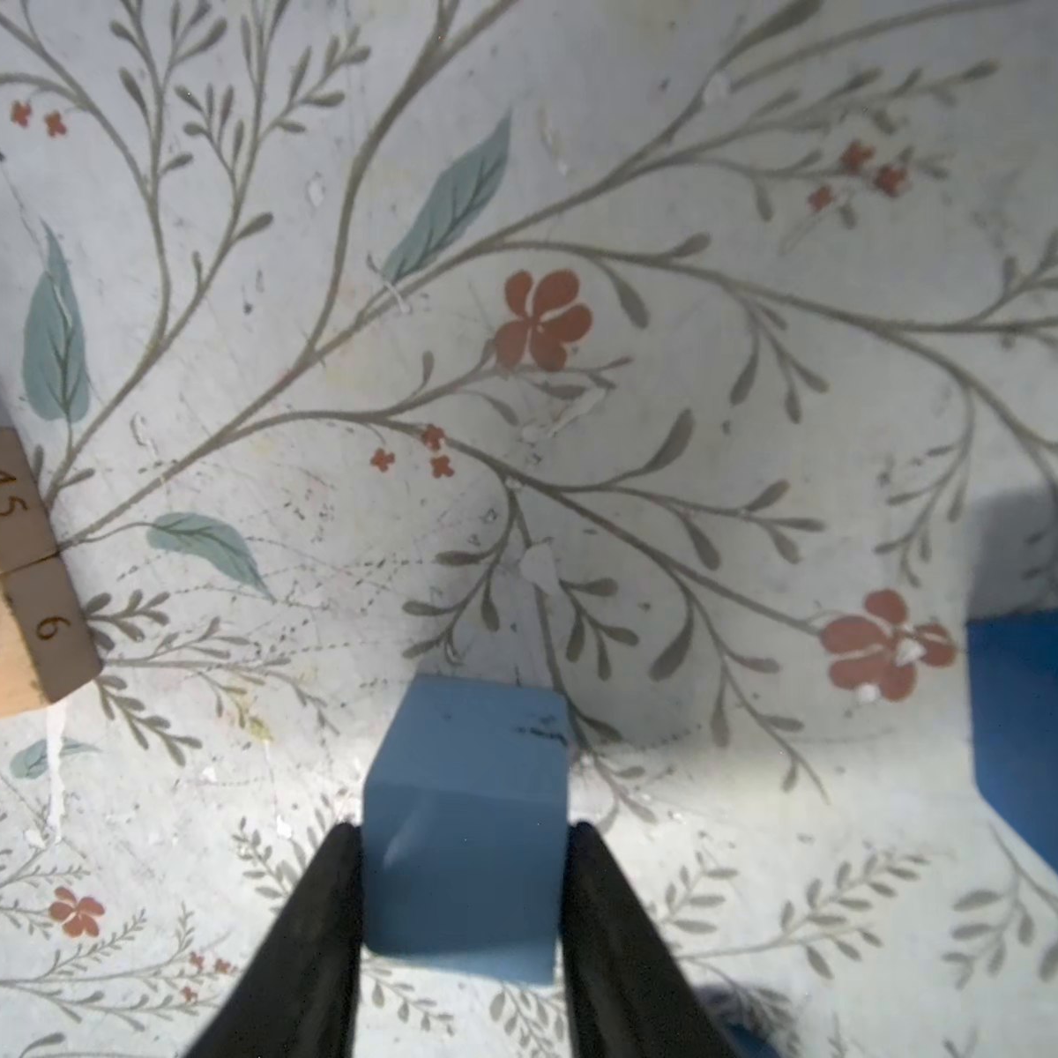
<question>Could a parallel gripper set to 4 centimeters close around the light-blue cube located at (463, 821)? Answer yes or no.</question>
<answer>Yes</answer>
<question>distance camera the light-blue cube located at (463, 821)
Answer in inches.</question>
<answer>Somewhere near 3.3 inches.</answer>
